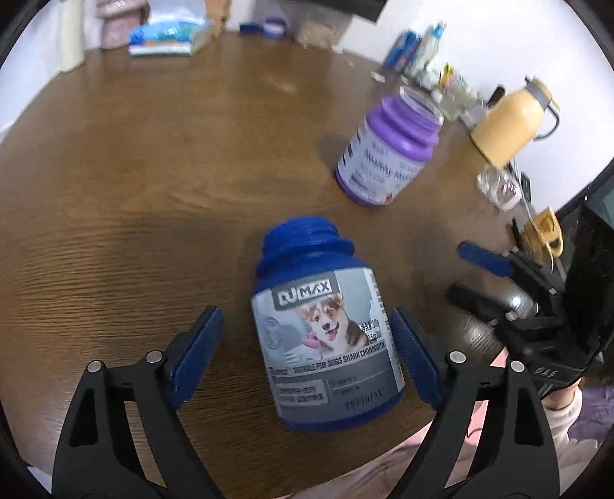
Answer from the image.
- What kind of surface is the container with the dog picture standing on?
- A brown wooden table
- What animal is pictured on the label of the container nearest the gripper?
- A dog
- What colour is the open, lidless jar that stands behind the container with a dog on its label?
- The open jar is purple.
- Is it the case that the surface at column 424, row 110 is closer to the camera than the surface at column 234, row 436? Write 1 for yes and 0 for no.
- 0
